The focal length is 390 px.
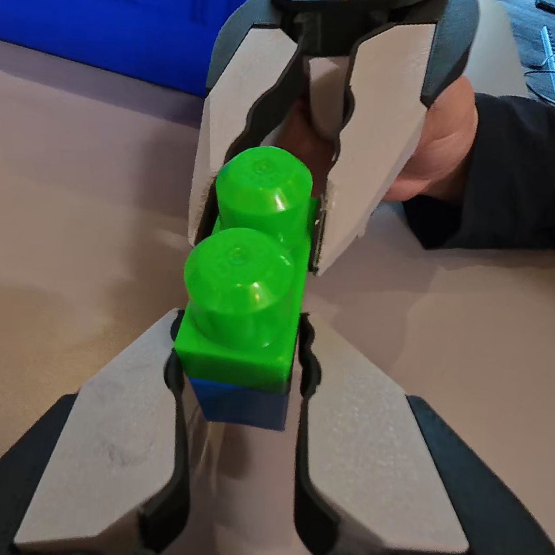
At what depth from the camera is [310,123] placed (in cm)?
20.9

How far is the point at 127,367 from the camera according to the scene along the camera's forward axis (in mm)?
96

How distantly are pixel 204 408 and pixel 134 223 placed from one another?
147 mm

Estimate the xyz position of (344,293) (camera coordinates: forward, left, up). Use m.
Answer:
(0.248, -0.040, -0.012)

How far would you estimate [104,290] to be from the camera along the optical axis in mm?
206

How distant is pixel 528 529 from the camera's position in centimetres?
6.2

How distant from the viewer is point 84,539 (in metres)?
0.053

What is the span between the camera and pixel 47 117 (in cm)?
28.1

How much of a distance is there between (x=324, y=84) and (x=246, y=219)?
0.372 feet

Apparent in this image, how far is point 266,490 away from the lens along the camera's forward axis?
0.161 metres

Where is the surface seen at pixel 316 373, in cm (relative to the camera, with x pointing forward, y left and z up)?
(9.9, -1.0, -2.6)

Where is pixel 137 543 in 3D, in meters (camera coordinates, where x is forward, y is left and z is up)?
(0.058, 0.024, -0.046)

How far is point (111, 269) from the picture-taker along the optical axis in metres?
0.216

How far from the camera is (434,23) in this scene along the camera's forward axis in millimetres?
164
